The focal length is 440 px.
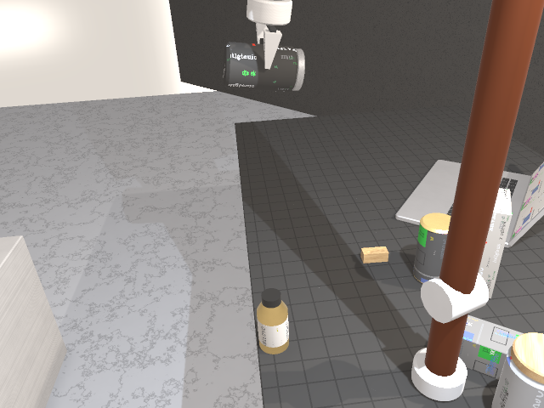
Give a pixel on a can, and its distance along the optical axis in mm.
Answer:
[430, 246], 772 mm

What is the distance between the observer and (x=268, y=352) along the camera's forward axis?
693mm

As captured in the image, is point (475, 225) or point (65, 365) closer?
point (475, 225)

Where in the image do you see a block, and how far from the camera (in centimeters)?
(374,254), 87.3 centimeters

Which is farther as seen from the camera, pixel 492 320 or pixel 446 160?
pixel 446 160

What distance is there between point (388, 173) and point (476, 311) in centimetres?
54.5

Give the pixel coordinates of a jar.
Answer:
[254,71]

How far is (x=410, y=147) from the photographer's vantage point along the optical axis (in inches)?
54.36

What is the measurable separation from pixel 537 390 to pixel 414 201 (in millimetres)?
604

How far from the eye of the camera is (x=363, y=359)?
675 millimetres

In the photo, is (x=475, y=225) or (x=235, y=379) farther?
(x=235, y=379)

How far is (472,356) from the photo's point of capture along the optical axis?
2.094 feet

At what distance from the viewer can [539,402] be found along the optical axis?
50.9 centimetres

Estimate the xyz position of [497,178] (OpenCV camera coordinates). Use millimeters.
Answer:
(230, -26, 453)

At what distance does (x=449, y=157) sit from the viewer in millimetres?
1301

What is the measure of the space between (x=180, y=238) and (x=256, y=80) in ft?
5.30

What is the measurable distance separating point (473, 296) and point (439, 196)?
58.2 centimetres

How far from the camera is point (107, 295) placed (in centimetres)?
197.9

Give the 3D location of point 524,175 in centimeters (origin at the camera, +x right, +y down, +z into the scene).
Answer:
(65.5, -7.4, 115.3)

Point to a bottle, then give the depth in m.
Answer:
(273, 322), 0.659 m

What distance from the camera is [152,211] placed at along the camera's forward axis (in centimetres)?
262.6
